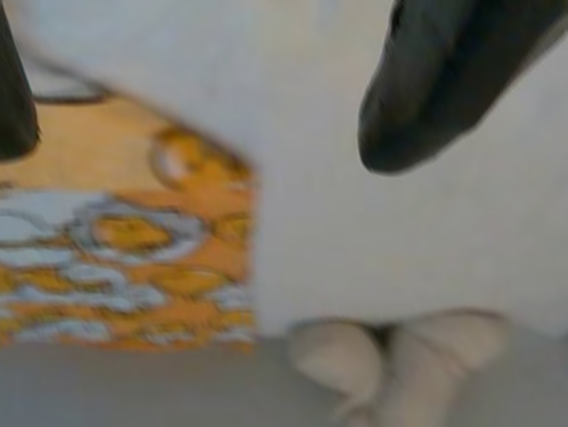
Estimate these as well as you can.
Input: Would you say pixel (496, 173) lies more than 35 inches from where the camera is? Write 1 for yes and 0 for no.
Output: 0
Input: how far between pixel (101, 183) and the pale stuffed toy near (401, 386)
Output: 33.9 inches
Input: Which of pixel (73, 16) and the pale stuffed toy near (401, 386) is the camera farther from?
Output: The pale stuffed toy near (401, 386)
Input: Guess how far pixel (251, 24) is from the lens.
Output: 14.1 inches
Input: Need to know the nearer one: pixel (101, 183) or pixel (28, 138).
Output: Pixel (28, 138)
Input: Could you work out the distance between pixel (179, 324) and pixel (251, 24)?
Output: 33.2 inches
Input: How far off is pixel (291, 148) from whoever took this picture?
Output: 20.0 inches
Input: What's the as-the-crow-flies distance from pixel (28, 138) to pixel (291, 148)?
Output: 16.5 inches
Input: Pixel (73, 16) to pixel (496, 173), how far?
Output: 18.1 inches
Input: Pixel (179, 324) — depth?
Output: 43.0 inches
